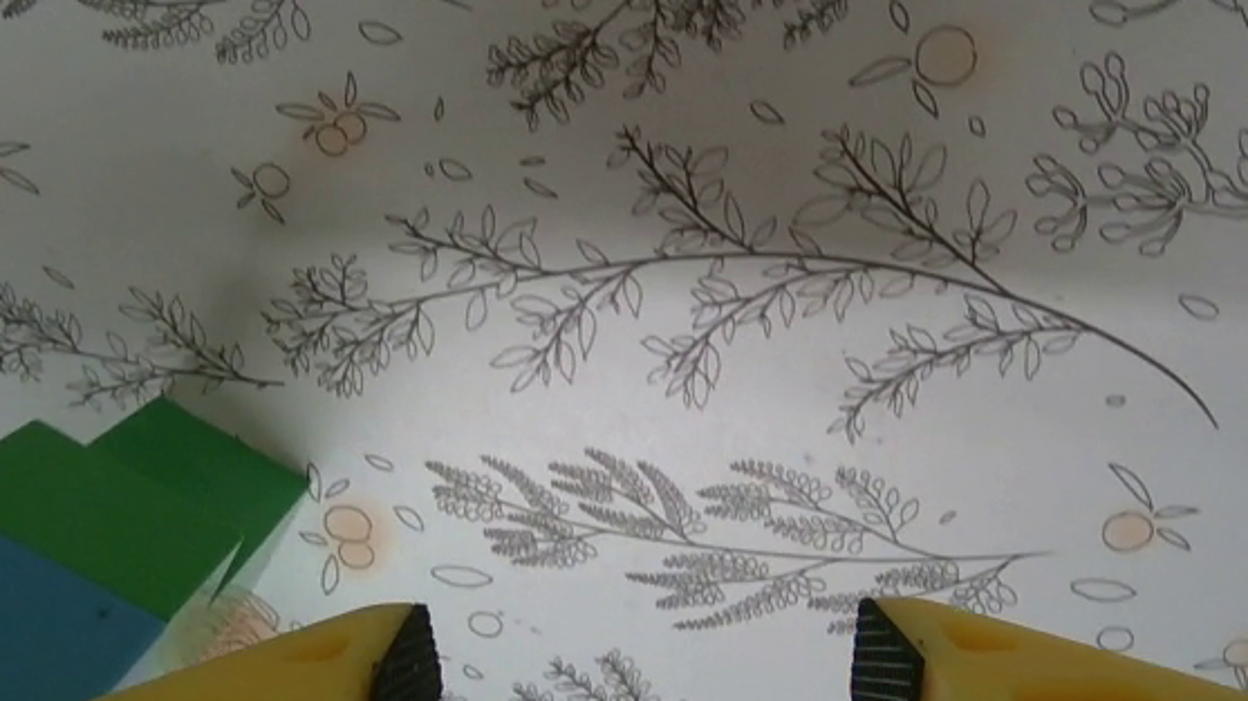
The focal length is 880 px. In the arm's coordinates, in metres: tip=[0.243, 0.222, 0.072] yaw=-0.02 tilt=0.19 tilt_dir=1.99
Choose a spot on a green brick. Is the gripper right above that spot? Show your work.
Green brick: at (43, 489)
Spot straight below the gripper: (669, 420)
Offset right in the image ≈ -0.088 m
Offset up in the image ≈ 0.002 m
Image right, in the arm's axes = (cos(yaw), sin(yaw)) = (cos(-0.02), sin(-0.02)) = (1.000, -0.020)
Image up, in the arm's axes = (-sin(yaw), cos(yaw)) = (0.020, 1.000)
Move = offset right × image right + offset up × image up = -0.088 × (1.000, -0.020) + 0.002 × (0.020, 1.000) = (-0.088, 0.004) m
Goal = tip + move = (0.243, 0.222) + (-0.088, 0.004) = (0.155, 0.226) m
Length of the move = √((-0.088)² + 0.004²) = 0.088 m
Lined up (within 0.02 m)? 0.088 ≥ 0.02, so no
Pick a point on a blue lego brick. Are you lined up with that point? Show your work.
Blue lego brick: at (19, 639)
Spot straight below the gripper: (669, 420)
Offset right in the image ≈ -0.079 m
Offset up in the image ≈ -0.009 m
Image right, in the arm's axes = (cos(yaw), sin(yaw)) = (cos(-0.02), sin(-0.02)) = (1.000, -0.020)
Image up, in the arm's axes = (-sin(yaw), cos(yaw)) = (0.020, 1.000)
Move = offset right × image right + offset up × image up = -0.079 × (1.000, -0.020) + (-0.009) × (0.020, 1.000) = (-0.079, -0.007) m
Goal = tip + move = (0.243, 0.222) + (-0.079, -0.007) = (0.164, 0.215) m
Length of the move = √((-0.079)² + (-0.007)²) = 0.079 m
Lined up (within 0.02 m)? 0.079 ≥ 0.02, so no
